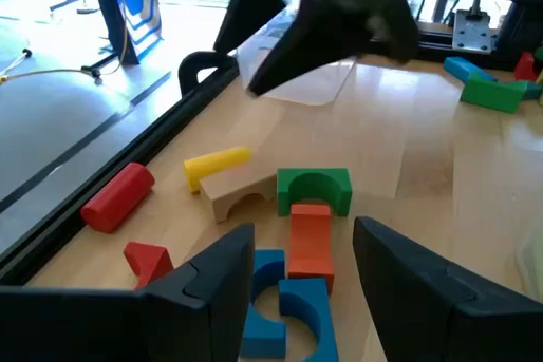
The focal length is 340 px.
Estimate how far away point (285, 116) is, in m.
0.411
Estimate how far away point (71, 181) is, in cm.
167.3
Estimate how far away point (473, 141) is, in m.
0.363
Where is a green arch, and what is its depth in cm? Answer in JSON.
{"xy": [314, 188], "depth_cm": 30.0}
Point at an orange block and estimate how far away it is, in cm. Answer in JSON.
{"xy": [311, 241], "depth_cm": 25.6}
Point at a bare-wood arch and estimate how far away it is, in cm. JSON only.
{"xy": [240, 193], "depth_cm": 28.7}
